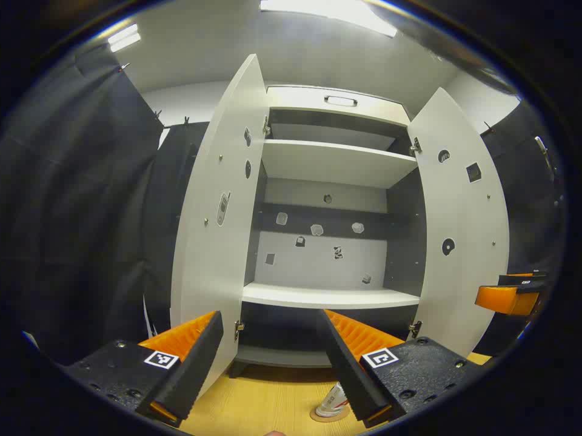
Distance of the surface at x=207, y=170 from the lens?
194 mm.
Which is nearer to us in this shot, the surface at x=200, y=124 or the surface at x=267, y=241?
The surface at x=267, y=241.
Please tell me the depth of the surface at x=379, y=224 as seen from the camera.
719 mm.
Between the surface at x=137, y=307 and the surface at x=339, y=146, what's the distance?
1126 mm.
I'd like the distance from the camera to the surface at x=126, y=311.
525 mm.
